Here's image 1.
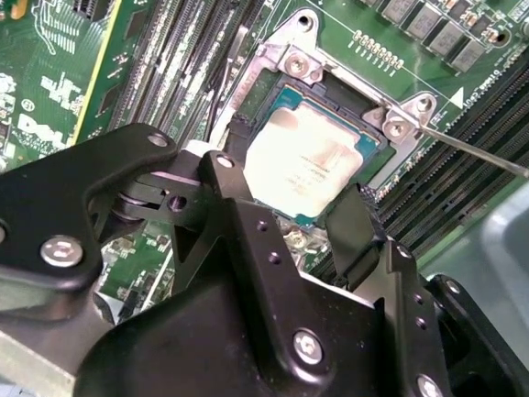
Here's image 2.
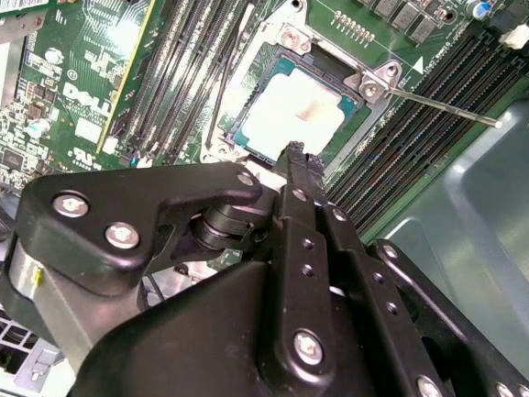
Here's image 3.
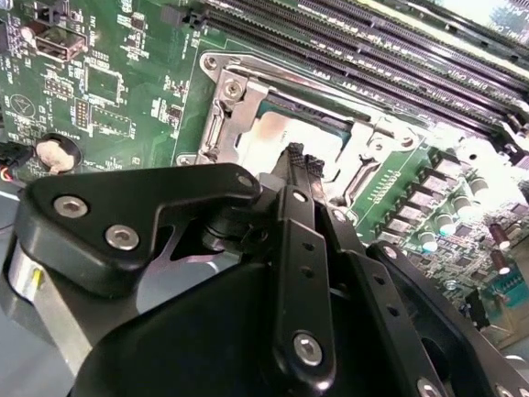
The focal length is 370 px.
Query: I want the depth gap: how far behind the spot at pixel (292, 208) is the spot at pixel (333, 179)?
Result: The additional distance from the camera to the spot at pixel (333, 179), beyond the spot at pixel (292, 208), is 6.3 cm.
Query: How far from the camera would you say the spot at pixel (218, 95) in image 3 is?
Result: Along the camera's viewing axis, the spot at pixel (218, 95) in image 3 is 15.7 cm out.
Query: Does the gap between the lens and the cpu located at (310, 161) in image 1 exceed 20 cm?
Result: Nope.
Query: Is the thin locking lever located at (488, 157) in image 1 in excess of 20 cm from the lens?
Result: Nope.
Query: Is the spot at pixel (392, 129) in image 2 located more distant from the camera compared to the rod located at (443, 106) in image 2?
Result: Yep.
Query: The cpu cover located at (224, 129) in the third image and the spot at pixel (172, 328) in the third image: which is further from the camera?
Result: Ranking the cpu cover located at (224, 129) in the third image and the spot at pixel (172, 328) in the third image by depth, the farther comes out as the cpu cover located at (224, 129) in the third image.
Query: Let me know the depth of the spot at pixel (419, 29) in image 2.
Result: The image puts the spot at pixel (419, 29) in image 2 at a depth of 16.0 cm.
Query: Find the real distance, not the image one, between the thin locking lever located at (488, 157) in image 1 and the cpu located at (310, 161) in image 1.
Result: The direct distance between the thin locking lever located at (488, 157) in image 1 and the cpu located at (310, 161) in image 1 works out to 6.4 cm.
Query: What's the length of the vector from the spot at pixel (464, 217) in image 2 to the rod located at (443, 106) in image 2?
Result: The distance of the spot at pixel (464, 217) in image 2 from the rod located at (443, 106) in image 2 is about 6.9 cm.
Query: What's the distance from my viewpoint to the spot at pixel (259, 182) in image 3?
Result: Measured from the camera, the spot at pixel (259, 182) in image 3 is 12.1 cm away.
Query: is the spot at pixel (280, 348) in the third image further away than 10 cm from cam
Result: Nope.
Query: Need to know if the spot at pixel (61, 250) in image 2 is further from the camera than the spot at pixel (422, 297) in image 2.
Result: Nope.
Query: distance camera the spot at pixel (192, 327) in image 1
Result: The spot at pixel (192, 327) in image 1 sits 6.2 cm from the camera.
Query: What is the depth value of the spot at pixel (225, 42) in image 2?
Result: The spot at pixel (225, 42) in image 2 is at a depth of 17.3 cm.
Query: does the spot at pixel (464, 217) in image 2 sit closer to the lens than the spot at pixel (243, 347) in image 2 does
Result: Nope.
